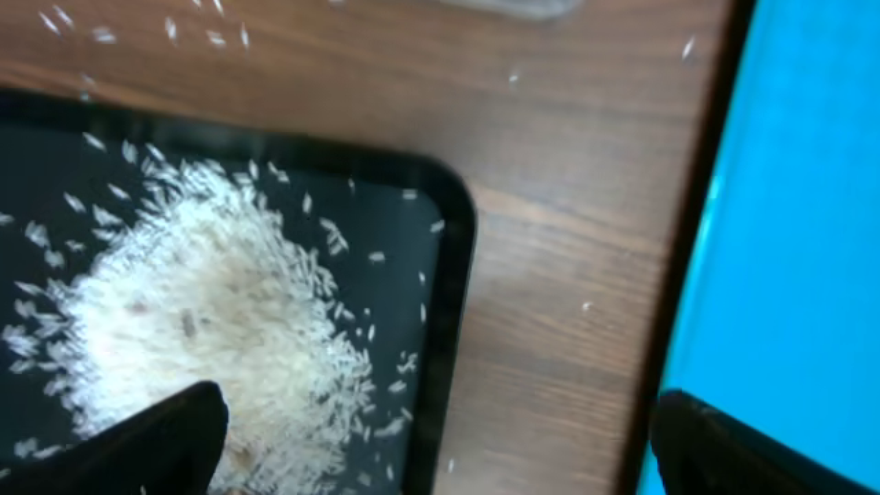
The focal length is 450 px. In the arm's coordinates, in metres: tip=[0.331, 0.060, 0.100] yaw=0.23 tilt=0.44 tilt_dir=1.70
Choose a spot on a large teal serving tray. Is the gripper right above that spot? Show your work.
Large teal serving tray: pixel (811, 206)
Spot straight below the gripper: (427, 320)
Offset right in the picture ≈ 0.182 m
Offset up in the picture ≈ 0.054 m
Picture right, in the arm's axes = (cos(yaw), sin(yaw)) = (cos(0.23), sin(0.23)) = (0.974, 0.228)
Picture up, in the arm's axes = (-sin(yaw), cos(yaw)) = (-0.228, 0.974)
Move = offset right × picture right + offset up × picture up = 0.182 × (0.974, 0.228) + 0.054 × (-0.228, 0.974) = (0.165, 0.094) m
Target = tip + move = (0.331, 0.060) + (0.165, 0.094) = (0.496, 0.154) m
Distance to move = √(0.165² + 0.094²) = 0.190 m
Lined up (within 0.02 m)? 0.190 ≥ 0.02, so no
